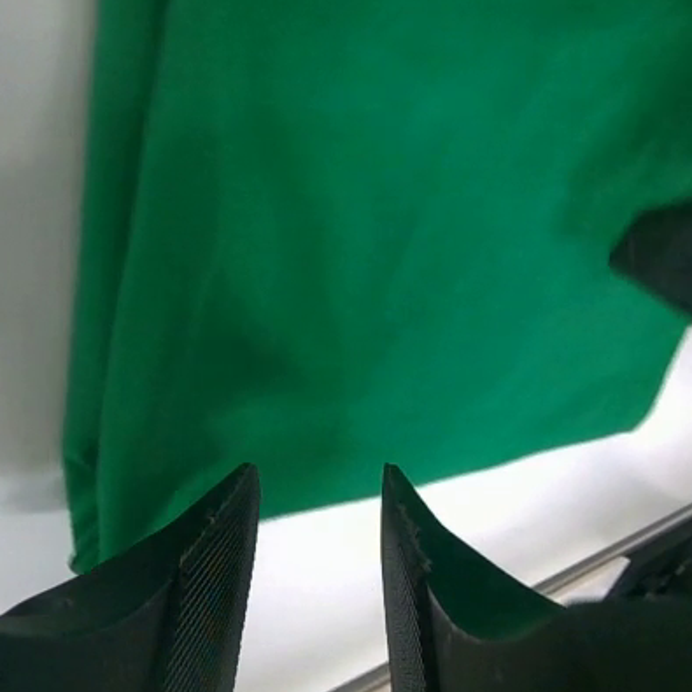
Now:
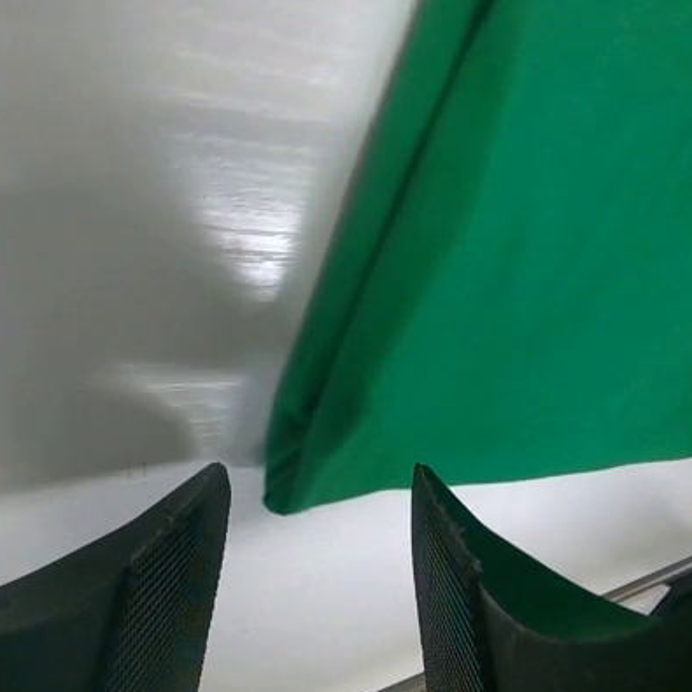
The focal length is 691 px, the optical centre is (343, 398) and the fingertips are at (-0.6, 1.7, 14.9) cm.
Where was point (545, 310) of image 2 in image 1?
[383, 309]
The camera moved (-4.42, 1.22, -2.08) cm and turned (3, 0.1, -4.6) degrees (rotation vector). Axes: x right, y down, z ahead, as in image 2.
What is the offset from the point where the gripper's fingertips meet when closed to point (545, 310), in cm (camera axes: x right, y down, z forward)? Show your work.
Same point in image 1: (383, 309)
Lens distortion: small
Corrected for the turn = (383, 309) rotated by (-3, -0.1, 4.6) degrees = (387, 349)
Parallax in x = 387 - 545 = -158 px
Pixels from centre = 387 - 343 = 44 px
Depth = (focal length · move right - pixels from centre · move ahead) / parallax = (691 · (-4.42) - 44 · (-2.08)) / (-158) = (-3054.22 - (-91.52)) / (-158) = -2962.7 / (-158) = 18.8 cm
Right of the camera = (x - centre x) · depth / focal length = (545 - 343) · 18.8 / 691 = 5.5 cm
Down from the camera = (y - centre y) · depth / focal length = (310 - 398) · 18.8 / 691 = -2.4 cm
Offset = (right, down, depth) - fingertips = (5.5, -2.4, 18.8) - (-0.6, 1.7, 14.9) = (6.1, -4.1, 3.9) cm
Would closing now pinch that exact spot? no
